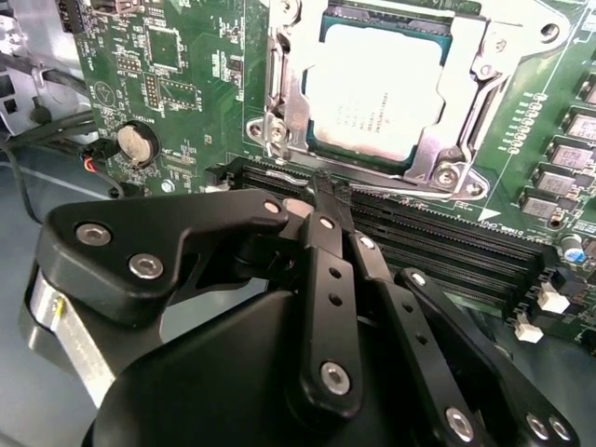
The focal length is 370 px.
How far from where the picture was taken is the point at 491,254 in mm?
154

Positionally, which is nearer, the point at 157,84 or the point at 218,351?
the point at 218,351

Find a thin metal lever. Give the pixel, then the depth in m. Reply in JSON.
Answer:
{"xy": [276, 85], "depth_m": 0.142}

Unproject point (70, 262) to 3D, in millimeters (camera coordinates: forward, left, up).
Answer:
(65, 40, -7)

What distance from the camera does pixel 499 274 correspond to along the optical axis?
157mm

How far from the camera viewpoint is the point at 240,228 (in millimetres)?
99

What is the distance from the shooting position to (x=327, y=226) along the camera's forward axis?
4.63 inches

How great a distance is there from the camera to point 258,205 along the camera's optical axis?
0.357 feet

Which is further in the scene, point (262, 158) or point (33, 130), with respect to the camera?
point (33, 130)

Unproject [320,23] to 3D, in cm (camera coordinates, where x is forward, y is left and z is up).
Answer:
(12.3, -0.8, 6.7)

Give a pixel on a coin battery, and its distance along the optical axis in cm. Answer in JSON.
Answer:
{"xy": [136, 142], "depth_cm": 18.6}

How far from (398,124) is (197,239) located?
0.275 ft

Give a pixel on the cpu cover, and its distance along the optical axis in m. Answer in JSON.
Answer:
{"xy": [471, 92], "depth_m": 0.120}

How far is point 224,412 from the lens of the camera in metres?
0.056

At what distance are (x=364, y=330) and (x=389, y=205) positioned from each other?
81 mm

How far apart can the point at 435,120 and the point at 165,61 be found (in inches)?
4.59

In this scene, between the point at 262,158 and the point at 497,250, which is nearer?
the point at 497,250

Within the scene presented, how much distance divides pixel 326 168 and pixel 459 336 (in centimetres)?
8.7

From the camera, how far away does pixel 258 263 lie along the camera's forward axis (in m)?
0.110

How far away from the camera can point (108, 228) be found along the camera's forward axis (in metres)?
0.074
